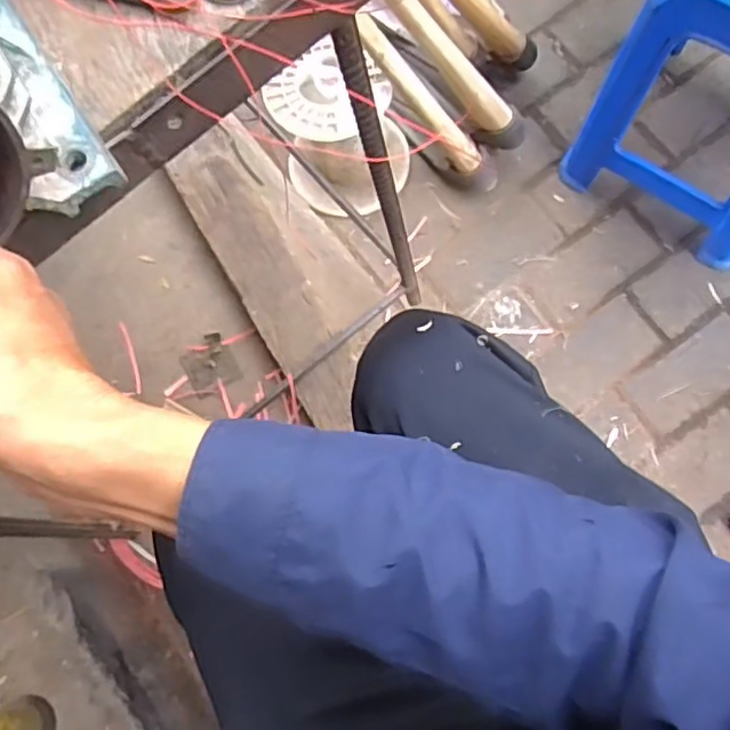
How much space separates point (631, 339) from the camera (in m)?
1.14

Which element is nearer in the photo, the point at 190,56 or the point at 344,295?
the point at 190,56

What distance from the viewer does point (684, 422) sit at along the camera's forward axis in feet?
3.56

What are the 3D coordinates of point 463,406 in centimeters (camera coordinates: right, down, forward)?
(7.2, 3.1, 48.9)

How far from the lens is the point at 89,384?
0.26 meters

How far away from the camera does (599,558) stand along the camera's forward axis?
0.786 feet

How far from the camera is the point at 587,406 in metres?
1.12

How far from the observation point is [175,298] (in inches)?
41.50

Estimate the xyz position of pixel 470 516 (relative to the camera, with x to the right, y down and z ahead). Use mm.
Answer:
(40, 57, 251)

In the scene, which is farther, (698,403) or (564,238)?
(564,238)

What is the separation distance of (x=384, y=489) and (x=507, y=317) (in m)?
0.96

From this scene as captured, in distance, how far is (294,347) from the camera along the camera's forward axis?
0.94 metres

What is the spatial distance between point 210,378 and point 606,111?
74.1 centimetres

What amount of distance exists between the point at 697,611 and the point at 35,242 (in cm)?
38.7

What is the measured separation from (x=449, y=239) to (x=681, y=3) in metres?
0.52

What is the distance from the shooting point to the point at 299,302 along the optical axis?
962 mm

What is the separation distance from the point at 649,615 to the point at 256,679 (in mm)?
323

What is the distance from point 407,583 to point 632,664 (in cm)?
8.4

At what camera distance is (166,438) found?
261mm

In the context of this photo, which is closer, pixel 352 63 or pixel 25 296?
pixel 25 296

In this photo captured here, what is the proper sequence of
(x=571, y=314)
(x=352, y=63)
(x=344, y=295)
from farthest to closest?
(x=571, y=314) > (x=344, y=295) > (x=352, y=63)

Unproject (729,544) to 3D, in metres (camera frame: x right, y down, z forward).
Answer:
(0.575, 0.284, 1.019)

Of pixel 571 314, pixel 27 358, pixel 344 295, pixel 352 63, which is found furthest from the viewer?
pixel 571 314
